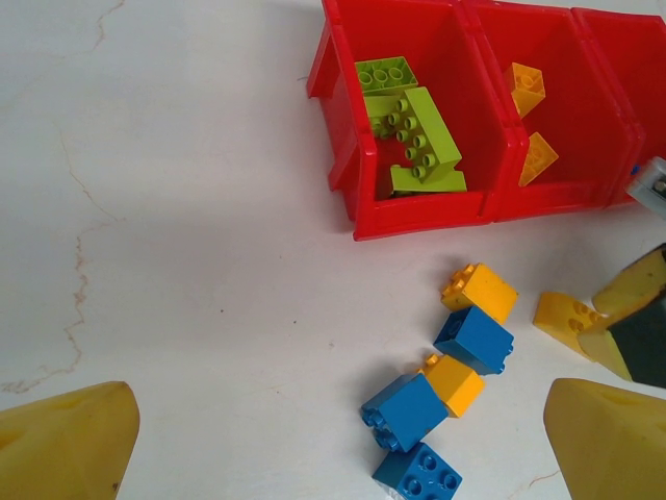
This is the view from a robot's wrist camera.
(1) If the yellow brick seen at (456,384) were pushed a little toward the left edge of the frame, would it get farther from the centre?
(1) yes
(2) no
Solution: (2)
(2) Suppose a laser rangefinder on the camera measures both. Which reflection returns later, the lime green lego seen at (382,77) or the small blue brick seen at (417,474)?
(1) the small blue brick
(2) the lime green lego
Solution: (2)
